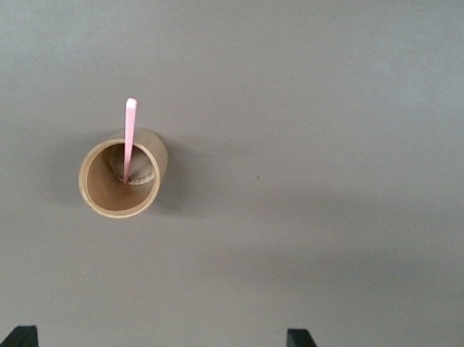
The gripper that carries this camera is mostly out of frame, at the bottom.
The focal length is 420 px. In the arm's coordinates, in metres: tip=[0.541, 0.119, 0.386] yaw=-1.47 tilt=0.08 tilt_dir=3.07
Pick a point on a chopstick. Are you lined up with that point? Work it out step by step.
Chopstick: pixel (130, 138)
Going straight down, the gripper lands at: (187, 171)
Error right in the picture: about -0.054 m
Error up in the picture: about 0.056 m
Picture right, in the arm's axes = (cos(yaw), sin(yaw)) = (cos(-1.47), sin(-1.47)) = (0.101, -0.995)
Picture up, in the arm's axes = (-sin(yaw), cos(yaw)) = (0.995, 0.101)
Move = error right * picture right + error up * picture up = -0.054 * (0.101, -0.995) + 0.056 * (0.995, 0.101) = (0.050, 0.059) m
Target = tip + move = (0.541, 0.119) + (0.050, 0.059) = (0.591, 0.178) m
Distance to move = sqrt(0.050^2 + 0.059^2) = 0.077 m
Lined up (within 0.02 m)? 0.077 >= 0.02, so no
